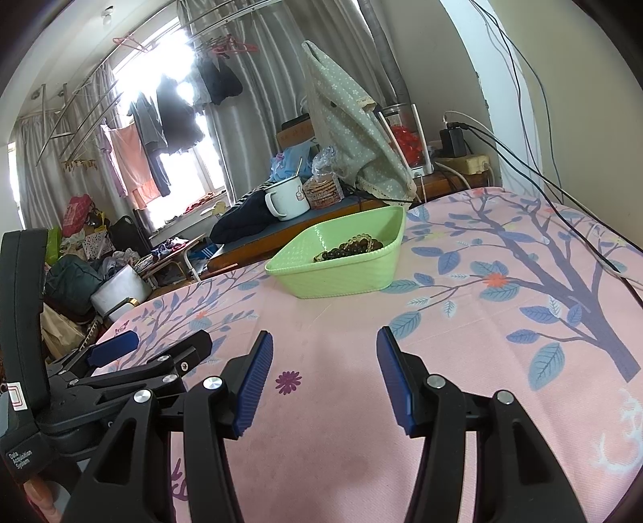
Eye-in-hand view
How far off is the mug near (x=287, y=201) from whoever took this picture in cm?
52.6

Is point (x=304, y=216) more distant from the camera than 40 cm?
Yep.

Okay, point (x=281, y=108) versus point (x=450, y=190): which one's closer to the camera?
point (x=450, y=190)

